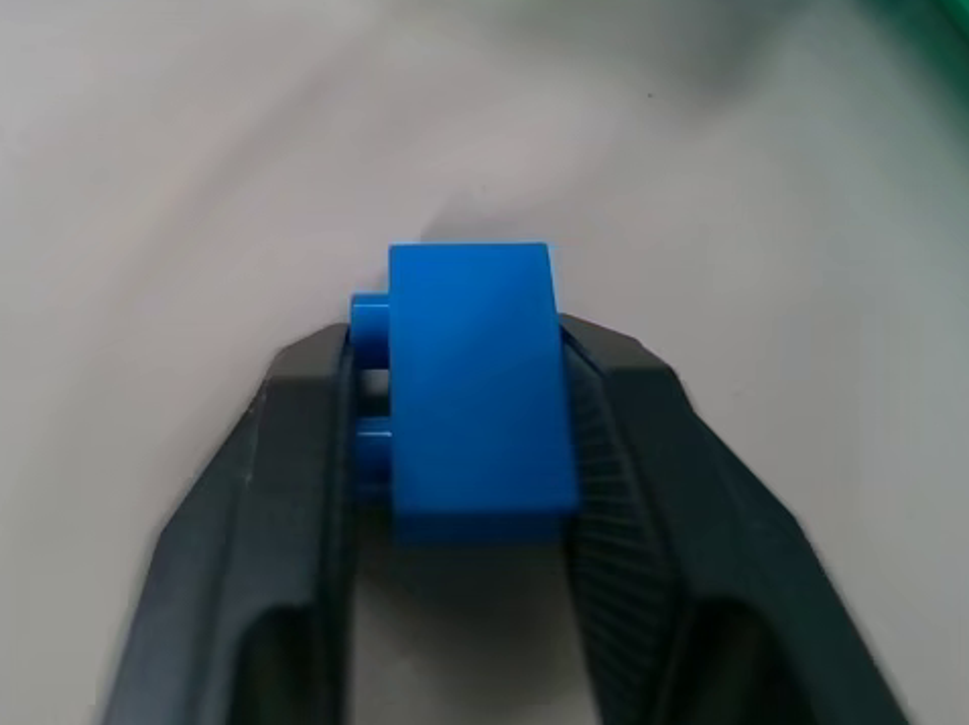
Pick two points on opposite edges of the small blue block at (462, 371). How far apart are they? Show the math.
Physical size ≈ 3.2 cm
Edges: (460, 245), (465, 542)
Size in pixels = √((465 − 460)² + (542 − 245)²) = 297 px
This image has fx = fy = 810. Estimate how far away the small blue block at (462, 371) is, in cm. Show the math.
Depth = focal length × physical size ÷ size in pixels = 810 × 3.2 ÷ 297 = 8.7 cm
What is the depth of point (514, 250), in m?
0.092
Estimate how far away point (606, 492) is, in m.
0.069
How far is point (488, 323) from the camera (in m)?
0.086
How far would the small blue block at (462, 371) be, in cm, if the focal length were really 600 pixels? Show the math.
Depth = focal length × physical size ÷ size in pixels = 600 × 3.2 ÷ 297 = 6.5 cm
